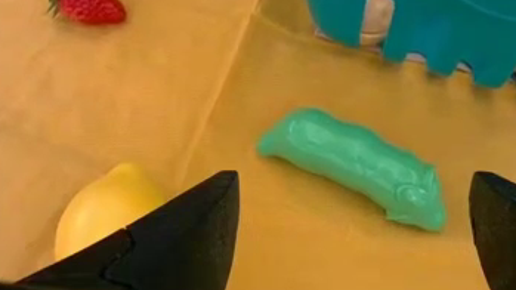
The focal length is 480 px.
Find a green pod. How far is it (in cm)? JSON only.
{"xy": [355, 164], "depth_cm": 21.1}
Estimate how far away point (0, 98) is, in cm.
25.2
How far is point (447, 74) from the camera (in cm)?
25.9
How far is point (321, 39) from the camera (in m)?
0.275
